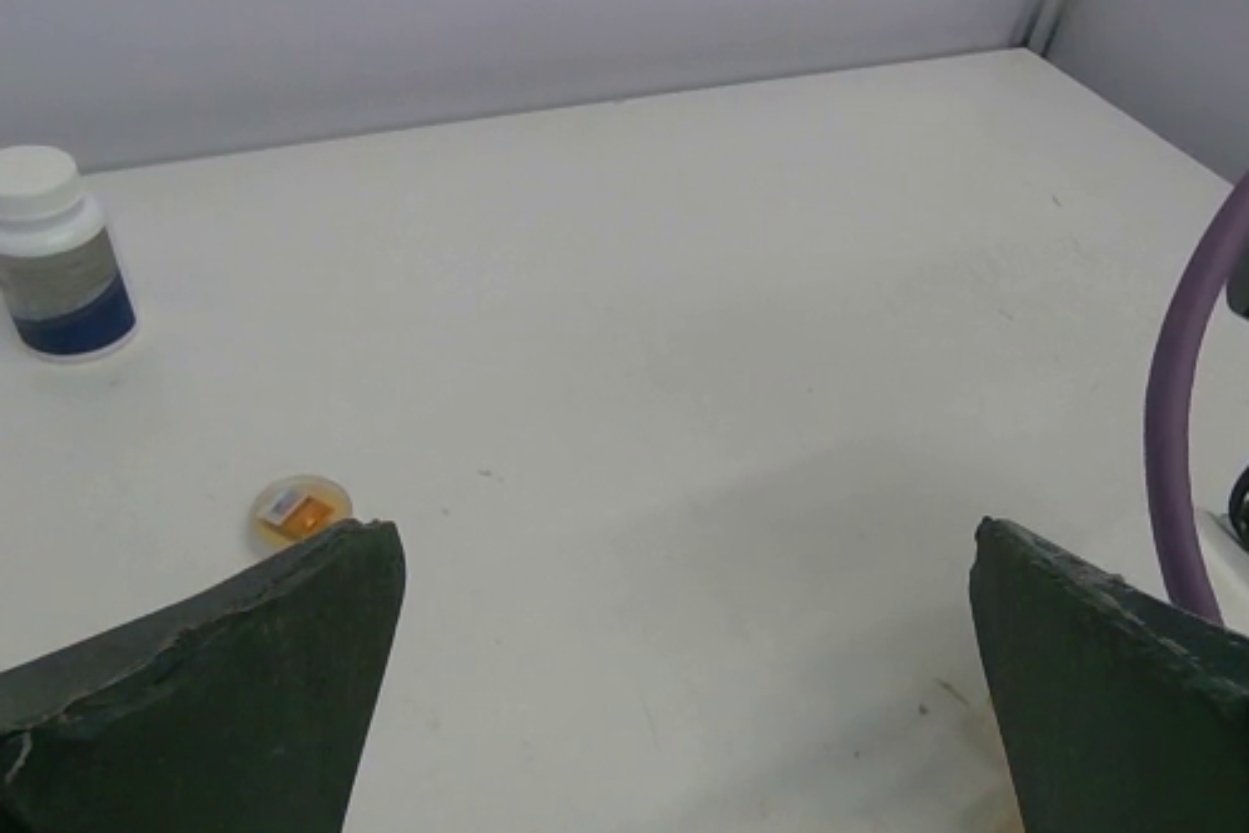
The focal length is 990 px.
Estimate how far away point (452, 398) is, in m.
0.47
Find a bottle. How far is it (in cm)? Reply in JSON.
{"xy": [41, 225], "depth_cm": 40.4}
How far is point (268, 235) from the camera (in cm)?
53.2
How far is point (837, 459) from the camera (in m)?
0.47
